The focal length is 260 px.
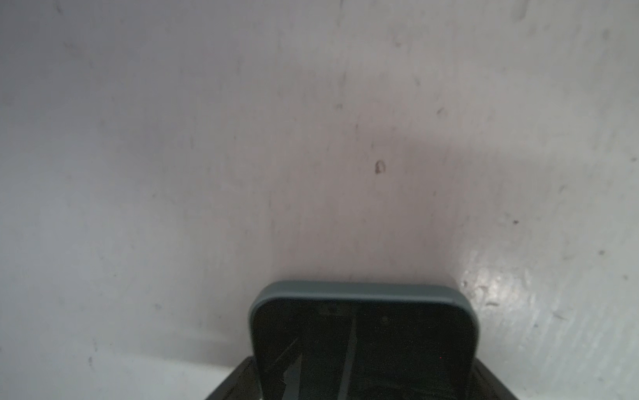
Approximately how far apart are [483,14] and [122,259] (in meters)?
0.127

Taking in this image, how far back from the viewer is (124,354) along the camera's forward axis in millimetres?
110

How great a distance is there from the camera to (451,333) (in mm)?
72

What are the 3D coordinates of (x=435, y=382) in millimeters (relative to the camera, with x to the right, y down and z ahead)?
(37, 55, 77)

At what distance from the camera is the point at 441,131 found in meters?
0.068

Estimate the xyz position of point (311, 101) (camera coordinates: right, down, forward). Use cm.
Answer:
(-0.1, -2.4, 7.3)

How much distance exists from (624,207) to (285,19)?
10.3 centimetres

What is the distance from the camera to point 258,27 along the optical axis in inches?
2.81

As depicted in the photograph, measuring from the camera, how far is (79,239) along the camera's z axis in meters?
0.098

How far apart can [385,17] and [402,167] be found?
3.5 cm

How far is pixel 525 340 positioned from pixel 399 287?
49mm

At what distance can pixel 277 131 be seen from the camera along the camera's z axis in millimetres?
77

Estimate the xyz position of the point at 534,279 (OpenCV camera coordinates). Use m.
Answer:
(0.068, 0.023, 0.073)

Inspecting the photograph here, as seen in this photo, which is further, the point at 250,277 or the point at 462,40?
the point at 250,277

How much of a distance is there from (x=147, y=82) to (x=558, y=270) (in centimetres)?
13.0

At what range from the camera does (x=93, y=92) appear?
0.084 meters

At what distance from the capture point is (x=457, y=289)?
7.9 centimetres

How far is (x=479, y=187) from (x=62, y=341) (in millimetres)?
161

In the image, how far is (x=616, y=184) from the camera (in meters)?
0.062

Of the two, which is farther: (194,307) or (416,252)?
(194,307)
